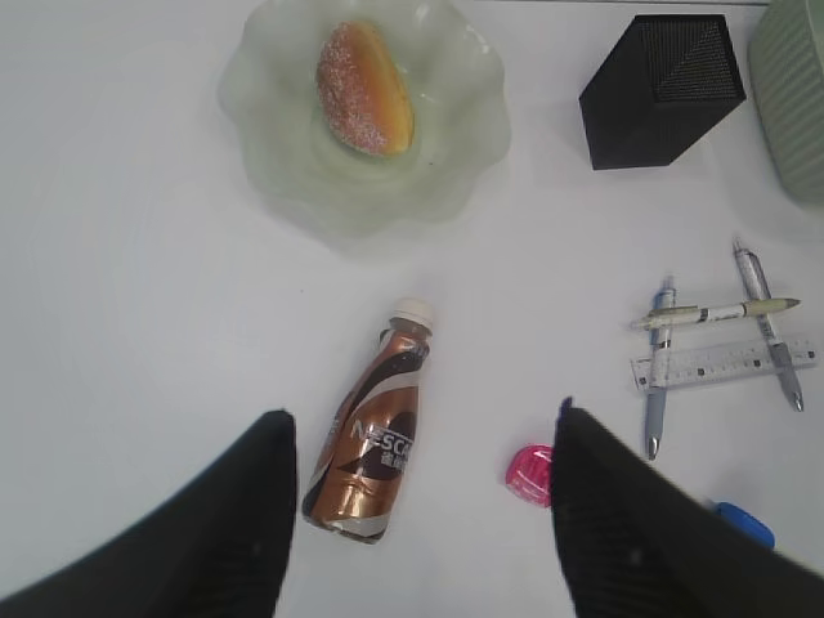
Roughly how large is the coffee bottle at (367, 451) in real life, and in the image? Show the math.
True size: about 15.7 cm
Edge pixels: (337, 533), (420, 310)
Size in the image = sqrt((420 - 337)^2 + (533 - 310)^2) = 238 px
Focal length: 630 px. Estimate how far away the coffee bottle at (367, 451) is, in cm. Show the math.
Depth = focal length * true size / size in the image = 630 * 15.7 / 238 = 41.6 cm
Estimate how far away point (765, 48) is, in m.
0.564
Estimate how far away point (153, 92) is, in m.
0.512
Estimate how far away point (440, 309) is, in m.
0.498
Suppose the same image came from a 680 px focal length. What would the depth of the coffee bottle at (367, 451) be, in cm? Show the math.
Depth = focal length * true size / size in the image = 680 * 15.7 / 238 = 44.9 cm
